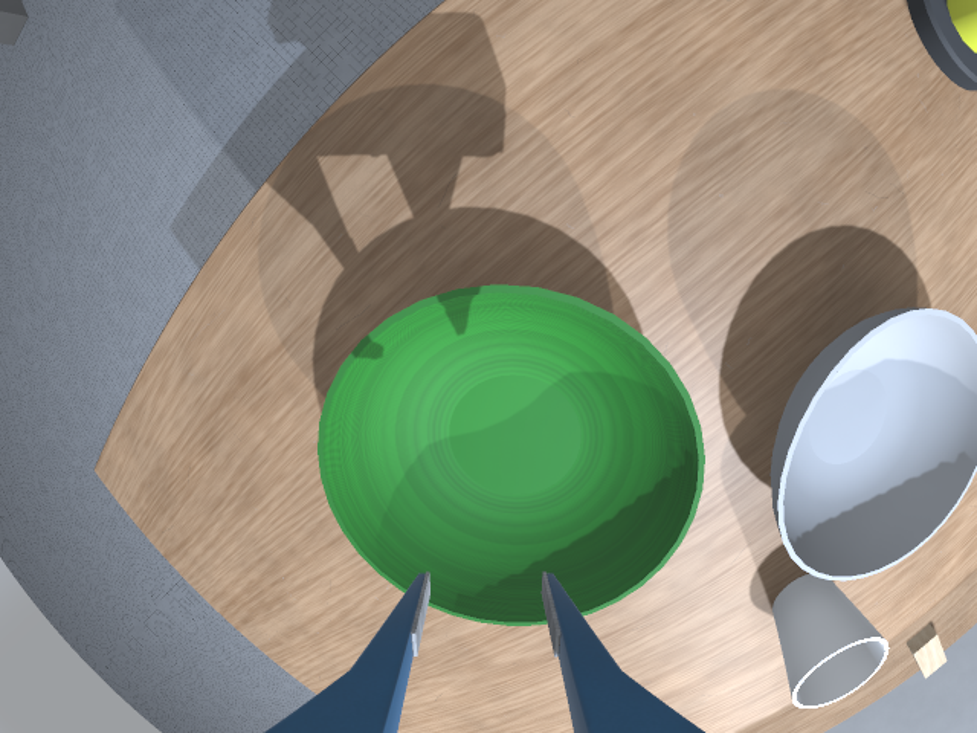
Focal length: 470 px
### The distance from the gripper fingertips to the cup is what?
9 in

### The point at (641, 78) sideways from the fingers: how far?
right by 3 in

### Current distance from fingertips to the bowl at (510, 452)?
5 in

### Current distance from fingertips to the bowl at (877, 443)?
10 in

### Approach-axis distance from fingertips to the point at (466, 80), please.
3 in

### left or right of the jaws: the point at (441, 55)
left

